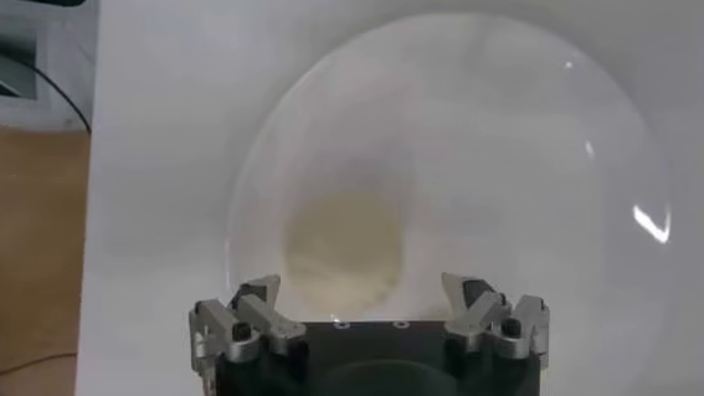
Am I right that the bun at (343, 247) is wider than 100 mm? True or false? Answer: false
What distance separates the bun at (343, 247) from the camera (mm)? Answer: 263 mm
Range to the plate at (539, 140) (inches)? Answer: 11.5 in
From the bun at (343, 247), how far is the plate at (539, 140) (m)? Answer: 0.161 m
